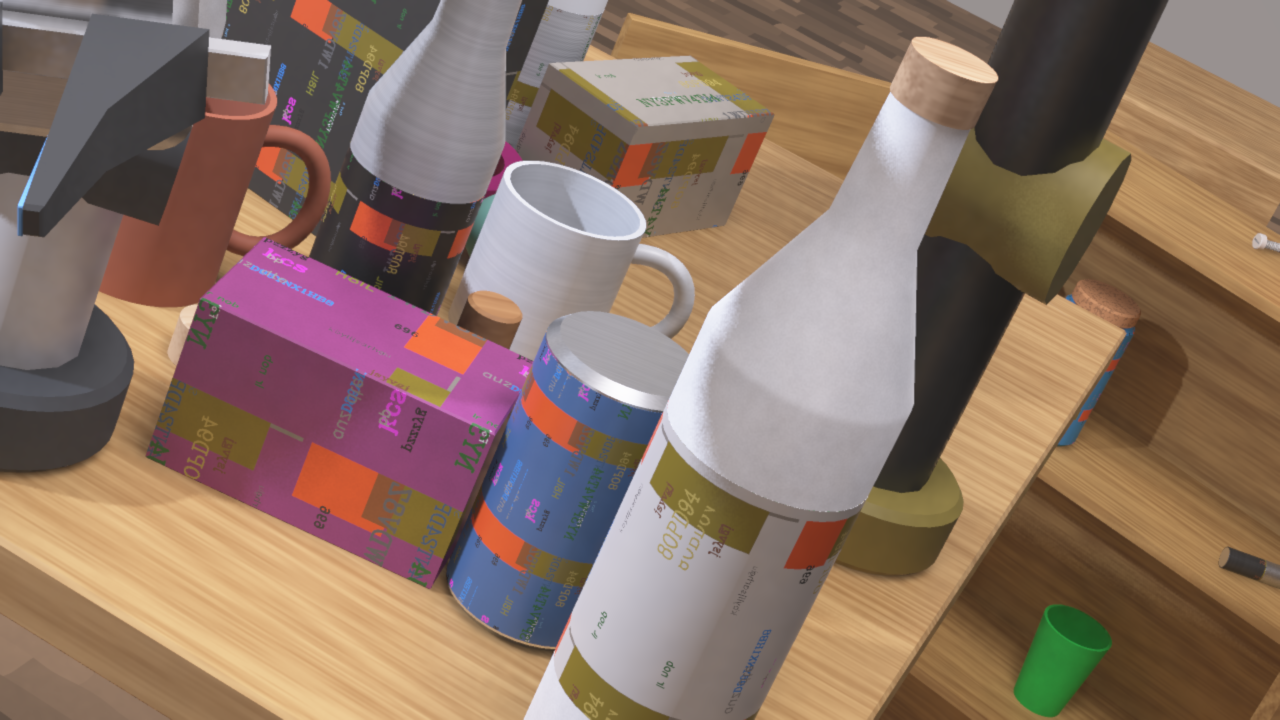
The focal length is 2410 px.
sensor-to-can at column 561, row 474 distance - 0.906 meters.
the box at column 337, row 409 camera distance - 0.930 meters.
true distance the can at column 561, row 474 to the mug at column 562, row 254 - 0.225 meters.
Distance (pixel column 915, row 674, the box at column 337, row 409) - 1.532 meters.
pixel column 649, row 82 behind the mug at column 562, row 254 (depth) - 0.214 meters.
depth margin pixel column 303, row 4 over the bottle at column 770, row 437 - 0.369 meters.
